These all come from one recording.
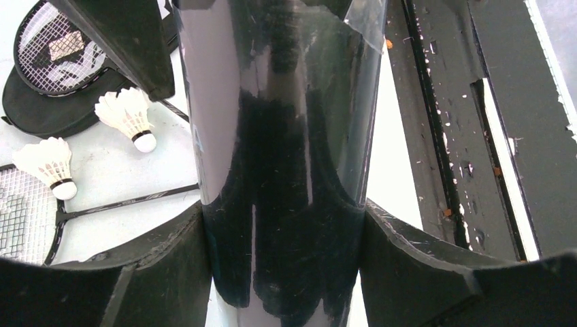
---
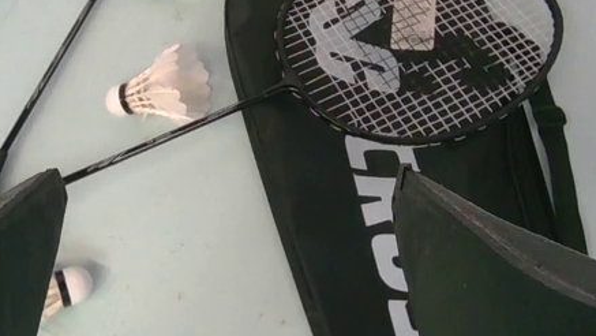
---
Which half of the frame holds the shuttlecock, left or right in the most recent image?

left

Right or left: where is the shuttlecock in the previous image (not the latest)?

left

